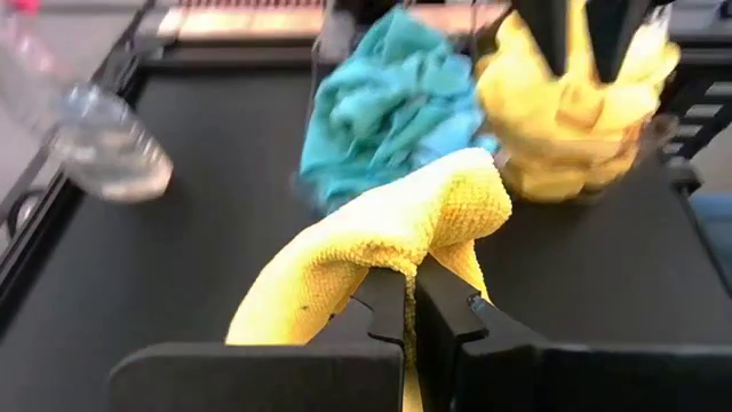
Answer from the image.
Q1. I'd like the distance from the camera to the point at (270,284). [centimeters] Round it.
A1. 10

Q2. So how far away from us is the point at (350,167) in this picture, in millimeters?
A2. 330

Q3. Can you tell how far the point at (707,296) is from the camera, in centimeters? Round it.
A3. 35

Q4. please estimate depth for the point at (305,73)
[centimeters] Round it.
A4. 57

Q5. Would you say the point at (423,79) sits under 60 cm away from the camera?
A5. Yes.

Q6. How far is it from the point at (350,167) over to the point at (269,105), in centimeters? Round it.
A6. 26

